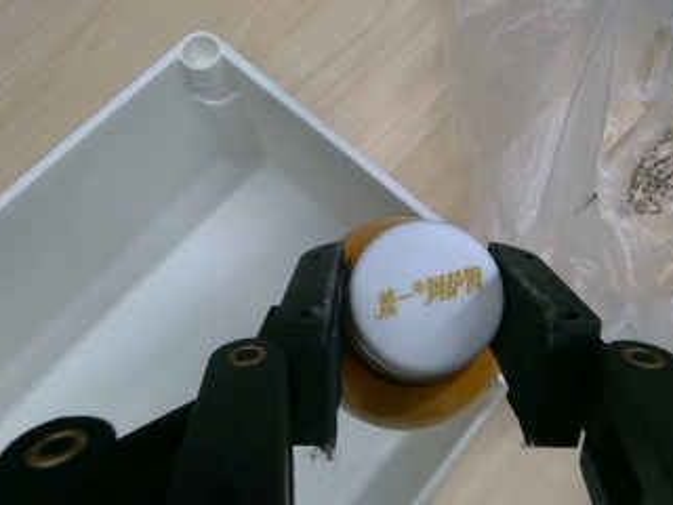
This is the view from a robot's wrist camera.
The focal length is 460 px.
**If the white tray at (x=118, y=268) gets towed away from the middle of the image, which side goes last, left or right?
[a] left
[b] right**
b

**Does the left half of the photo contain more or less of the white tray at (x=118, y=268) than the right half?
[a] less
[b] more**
b

